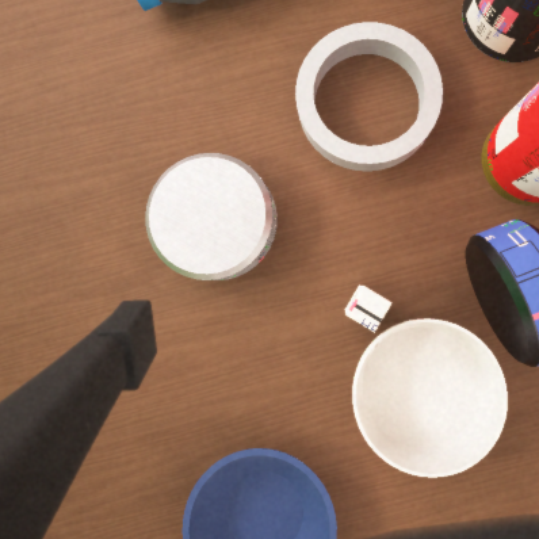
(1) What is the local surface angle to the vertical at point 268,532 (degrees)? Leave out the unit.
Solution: 90
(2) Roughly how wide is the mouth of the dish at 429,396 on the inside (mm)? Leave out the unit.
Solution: 90
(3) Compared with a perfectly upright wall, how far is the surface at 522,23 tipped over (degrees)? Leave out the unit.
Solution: 0
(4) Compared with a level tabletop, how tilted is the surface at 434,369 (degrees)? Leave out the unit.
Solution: 0
